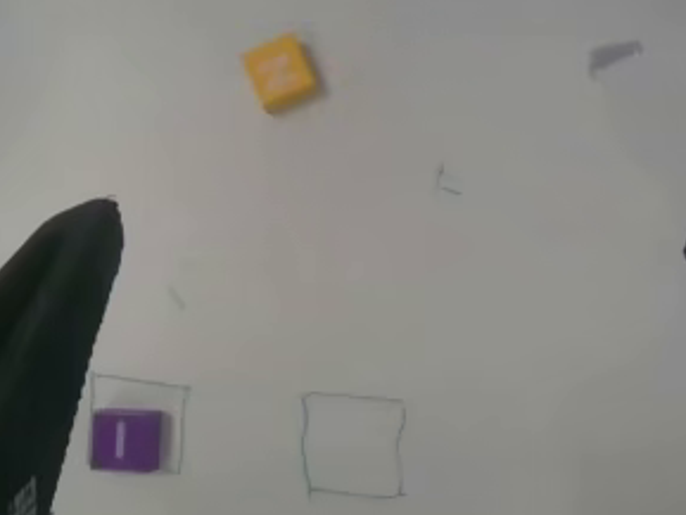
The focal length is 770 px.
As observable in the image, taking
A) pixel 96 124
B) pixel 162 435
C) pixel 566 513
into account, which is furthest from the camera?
pixel 96 124

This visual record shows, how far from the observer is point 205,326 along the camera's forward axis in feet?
1.29

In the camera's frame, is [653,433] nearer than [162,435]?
Yes

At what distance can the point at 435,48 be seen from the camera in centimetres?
39.9

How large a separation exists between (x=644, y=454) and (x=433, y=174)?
0.17 metres

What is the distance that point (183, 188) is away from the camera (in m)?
0.40

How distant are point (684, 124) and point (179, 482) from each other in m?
0.31

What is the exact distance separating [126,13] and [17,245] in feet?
0.45

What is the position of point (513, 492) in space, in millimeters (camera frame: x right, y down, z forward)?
(82, 112, 366)

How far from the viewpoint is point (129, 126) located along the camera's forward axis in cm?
41.0

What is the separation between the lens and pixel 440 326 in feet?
1.25

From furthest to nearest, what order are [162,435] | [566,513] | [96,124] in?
[96,124] → [162,435] → [566,513]

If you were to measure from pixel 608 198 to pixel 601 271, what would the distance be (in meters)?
0.04

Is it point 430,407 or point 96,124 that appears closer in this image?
point 430,407

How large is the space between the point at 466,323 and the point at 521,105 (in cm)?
11.4

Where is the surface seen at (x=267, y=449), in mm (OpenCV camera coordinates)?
(-37, 95, 381)

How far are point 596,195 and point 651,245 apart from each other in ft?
0.12

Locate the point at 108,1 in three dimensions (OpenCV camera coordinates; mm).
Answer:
(-128, -140, 421)

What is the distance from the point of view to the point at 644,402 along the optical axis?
365 mm

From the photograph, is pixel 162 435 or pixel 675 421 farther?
pixel 162 435

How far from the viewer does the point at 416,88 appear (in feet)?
1.30

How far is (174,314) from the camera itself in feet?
1.29

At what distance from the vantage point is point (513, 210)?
15.10 inches
